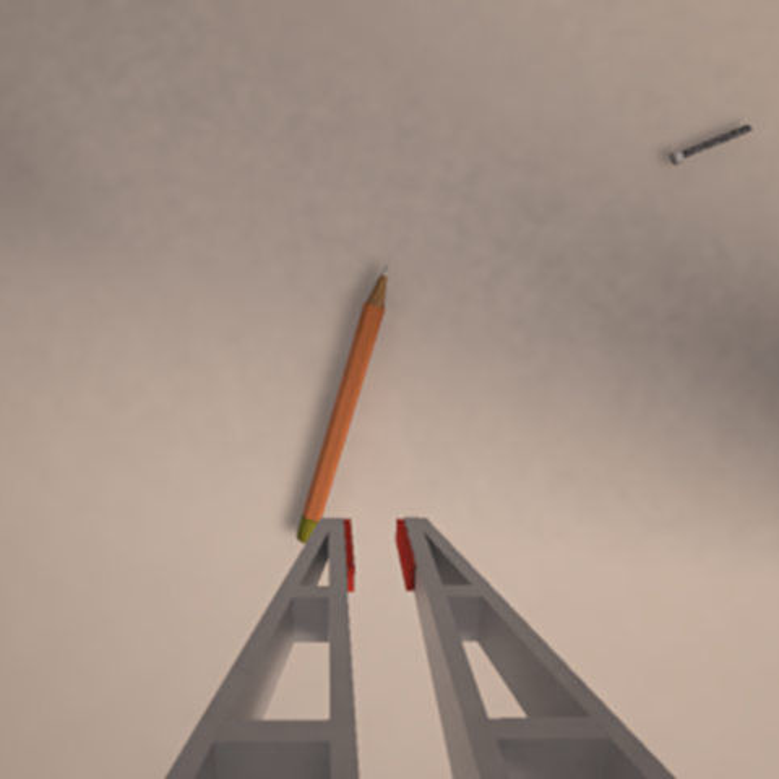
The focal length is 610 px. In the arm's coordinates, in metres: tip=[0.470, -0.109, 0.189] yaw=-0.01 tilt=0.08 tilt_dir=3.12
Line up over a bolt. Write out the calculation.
Bolt: pixel (682, 154)
Where the gripper would land: (374, 379)
Offset right in the image ≈ 0.107 m
Offset up in the image ≈ 0.085 m
Image right, in the arm's axes = (cos(yaw), sin(yaw)) = (cos(-0.01), sin(-0.01)) = (1.000, -0.010)
Image up, in the arm's axes = (-sin(yaw), cos(yaw)) = (0.010, 1.000)
Move = offset right × image right + offset up × image up = 0.107 × (1.000, -0.010) + 0.085 × (0.010, 1.000) = (0.108, 0.084) m
New position = tip + move = (0.470, -0.109) + (0.108, 0.084) = (0.578, -0.025) m
Length of the move = √(0.108² + 0.084²) = 0.137 m
Lined up before the move (within 0.02 m)? 0.137 ≥ 0.02, so no
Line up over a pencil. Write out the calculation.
Pencil: pixel (344, 408)
Where the gripper would land: (374, 379)
Offset right in the image ≈ -0.011 m
Offset up in the image ≈ -0.010 m
Image right, in the arm's axes = (cos(yaw), sin(yaw)) = (cos(-0.01), sin(-0.01)) = (1.000, -0.010)
Image up, in the arm's axes = (-sin(yaw), cos(yaw)) = (0.010, 1.000)
Move = offset right × image right + offset up × image up = -0.011 × (1.000, -0.010) + (-0.010) × (0.010, 1.000) = (-0.011, -0.010) m
New position = tip + move = (0.470, -0.109) + (-0.011, -0.010) = (0.459, -0.119) m
Length of the move = √((-0.011)² + (-0.010)²) = 0.015 m
Lined up before the move (within 0.02 m)? 0.015 < 0.02, so yes
